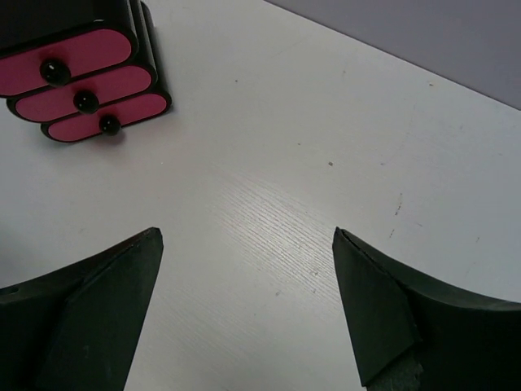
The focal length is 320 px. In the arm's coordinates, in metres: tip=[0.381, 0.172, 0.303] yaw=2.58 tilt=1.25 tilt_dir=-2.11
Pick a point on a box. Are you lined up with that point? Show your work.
Box: at (85, 76)
Spot straight below the gripper: (273, 289)
Gap right in the picture ~ -0.227 m
Gap up in the picture ~ 0.246 m
Picture right, in the arm's axes = (cos(yaw), sin(yaw)) = (cos(2.58), sin(2.58)) = (-0.846, 0.533)
Picture up, in the arm's axes = (-sin(yaw), cos(yaw)) = (-0.533, -0.846)
Move = gap right * picture right + gap up * picture up = -0.227 * (-0.846, 0.533) + 0.246 * (-0.533, -0.846) = (0.061, -0.329) m
New position = tip + move = (0.381, 0.172) + (0.061, -0.329) = (0.442, -0.157) m
Length of the move = sqrt(0.061**2 + (-0.329)**2) = 0.335 m
Lined up (within 0.02 m)? 0.335 >= 0.02, so no
